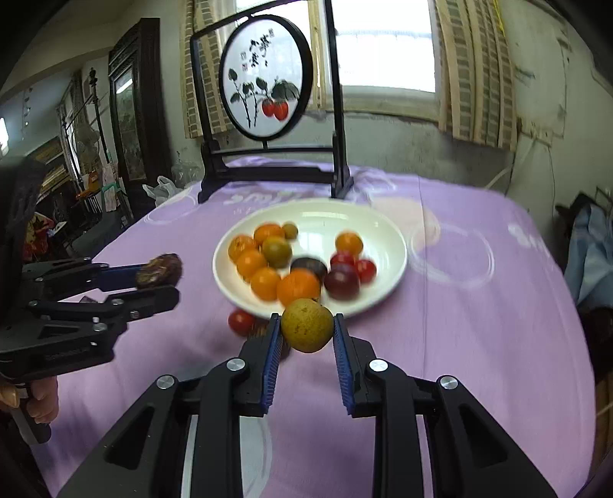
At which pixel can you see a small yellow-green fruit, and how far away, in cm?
(307, 325), 10.6 cm

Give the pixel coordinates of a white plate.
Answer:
(387, 230)

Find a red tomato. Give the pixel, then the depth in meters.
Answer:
(240, 322), 0.226 meters

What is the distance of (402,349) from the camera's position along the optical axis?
0.210m

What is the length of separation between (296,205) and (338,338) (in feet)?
1.086

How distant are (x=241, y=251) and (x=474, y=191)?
52.2cm

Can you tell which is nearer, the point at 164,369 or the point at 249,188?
the point at 164,369

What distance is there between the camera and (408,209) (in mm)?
390

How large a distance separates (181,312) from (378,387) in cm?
27.5

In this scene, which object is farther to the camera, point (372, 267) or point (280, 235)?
point (280, 235)

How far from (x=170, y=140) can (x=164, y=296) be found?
169.9 cm

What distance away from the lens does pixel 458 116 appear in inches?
21.69

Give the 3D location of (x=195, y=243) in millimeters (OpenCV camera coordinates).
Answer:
(-198, -31, 387)

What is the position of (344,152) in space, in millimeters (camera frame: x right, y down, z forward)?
(72, -212, 425)

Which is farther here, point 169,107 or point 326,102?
point 169,107

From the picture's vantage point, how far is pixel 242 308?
227 mm

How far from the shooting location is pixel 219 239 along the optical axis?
1.268ft

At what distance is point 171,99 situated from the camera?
1.088 m

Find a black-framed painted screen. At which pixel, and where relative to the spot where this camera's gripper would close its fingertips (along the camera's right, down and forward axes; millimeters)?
(268, 77), offset (-76, -392, 222)

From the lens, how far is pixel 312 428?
16.1 centimetres

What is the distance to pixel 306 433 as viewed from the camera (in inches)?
6.21
